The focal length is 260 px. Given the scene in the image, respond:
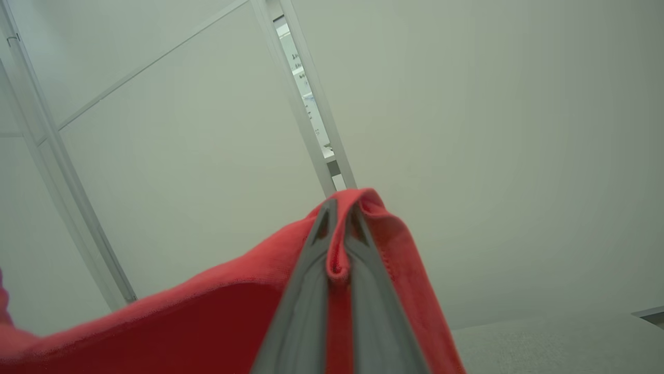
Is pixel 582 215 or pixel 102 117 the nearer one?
pixel 582 215

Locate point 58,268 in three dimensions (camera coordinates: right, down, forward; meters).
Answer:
(-0.946, 0.287, 0.836)

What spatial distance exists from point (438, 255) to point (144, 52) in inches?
43.96

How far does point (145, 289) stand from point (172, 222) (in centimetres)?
34.4

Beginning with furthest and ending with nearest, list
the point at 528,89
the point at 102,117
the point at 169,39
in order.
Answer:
the point at 102,117
the point at 169,39
the point at 528,89

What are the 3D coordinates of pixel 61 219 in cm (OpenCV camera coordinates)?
(-101.0, 12.8, 91.0)

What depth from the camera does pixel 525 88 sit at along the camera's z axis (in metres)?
0.61

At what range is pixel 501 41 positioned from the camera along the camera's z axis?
0.60 m

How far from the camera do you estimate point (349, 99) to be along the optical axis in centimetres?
70.8

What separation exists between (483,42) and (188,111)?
0.88 metres

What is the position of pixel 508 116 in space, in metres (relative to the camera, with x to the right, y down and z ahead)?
(0.437, -0.171, 0.626)

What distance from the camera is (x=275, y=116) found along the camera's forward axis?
767mm

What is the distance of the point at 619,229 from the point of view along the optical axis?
23.81 inches

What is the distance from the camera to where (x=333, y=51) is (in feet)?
2.29

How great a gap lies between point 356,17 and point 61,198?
1.28 metres

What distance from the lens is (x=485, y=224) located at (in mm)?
675

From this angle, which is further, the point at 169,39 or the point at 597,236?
the point at 169,39

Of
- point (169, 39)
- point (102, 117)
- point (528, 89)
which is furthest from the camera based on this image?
point (102, 117)

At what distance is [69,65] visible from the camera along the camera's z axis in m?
0.89

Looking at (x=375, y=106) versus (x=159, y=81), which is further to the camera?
(x=159, y=81)

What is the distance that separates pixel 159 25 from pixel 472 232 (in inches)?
44.36

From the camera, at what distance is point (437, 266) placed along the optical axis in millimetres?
724

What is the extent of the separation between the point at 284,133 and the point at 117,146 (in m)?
0.67
